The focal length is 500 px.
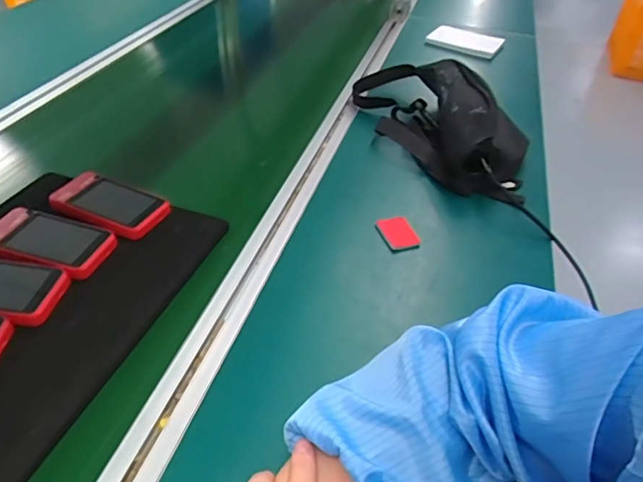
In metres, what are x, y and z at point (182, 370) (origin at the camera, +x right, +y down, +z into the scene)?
(-0.125, 0.117, 0.459)

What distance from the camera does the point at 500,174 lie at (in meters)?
0.676

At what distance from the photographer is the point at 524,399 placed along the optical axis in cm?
29.8

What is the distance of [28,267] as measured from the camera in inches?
19.32

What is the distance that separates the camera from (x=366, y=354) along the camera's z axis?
1.504 ft

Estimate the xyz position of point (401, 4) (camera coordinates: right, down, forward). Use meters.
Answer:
(0.191, -0.561, 1.182)

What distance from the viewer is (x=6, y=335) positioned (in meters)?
0.444

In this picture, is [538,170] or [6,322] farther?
[538,170]

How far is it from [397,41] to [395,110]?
0.423m

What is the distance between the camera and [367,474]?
30.1cm

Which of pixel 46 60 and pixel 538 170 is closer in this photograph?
pixel 538 170

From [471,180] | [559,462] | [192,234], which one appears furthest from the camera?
[471,180]

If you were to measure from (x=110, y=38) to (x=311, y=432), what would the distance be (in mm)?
1563

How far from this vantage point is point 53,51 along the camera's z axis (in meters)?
1.534

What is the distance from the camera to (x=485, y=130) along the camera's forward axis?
658mm

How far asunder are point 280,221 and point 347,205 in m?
0.090

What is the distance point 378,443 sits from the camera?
0.326m

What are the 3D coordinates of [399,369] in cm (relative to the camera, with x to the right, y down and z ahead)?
(5.7, 9.4, 36.2)

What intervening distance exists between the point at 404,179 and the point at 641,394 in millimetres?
466

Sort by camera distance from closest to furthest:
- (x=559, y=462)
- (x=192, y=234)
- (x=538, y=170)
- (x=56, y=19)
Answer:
(x=559, y=462)
(x=192, y=234)
(x=538, y=170)
(x=56, y=19)

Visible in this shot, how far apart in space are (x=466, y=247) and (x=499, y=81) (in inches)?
22.39

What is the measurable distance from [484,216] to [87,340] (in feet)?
1.554

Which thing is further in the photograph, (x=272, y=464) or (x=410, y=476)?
(x=272, y=464)
